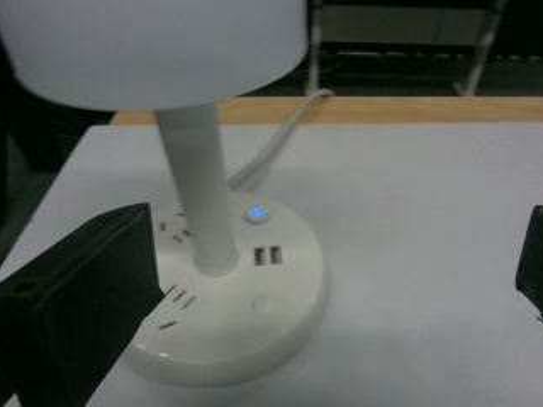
estimated depth of the white shade near x=146, y=43: 8.6 centimetres
farther from camera (the blue lit button near x=257, y=211 vs the surface at x=36, y=116): the surface at x=36, y=116
viewer distance to the surface at x=289, y=212: 23.0 centimetres
estimated depth of the surface at x=197, y=56: 9.0 centimetres
lens-to-surface at x=107, y=105 distance: 9.5 centimetres
Distance (the surface at x=289, y=212, the white shade near x=146, y=43): 15.6 centimetres
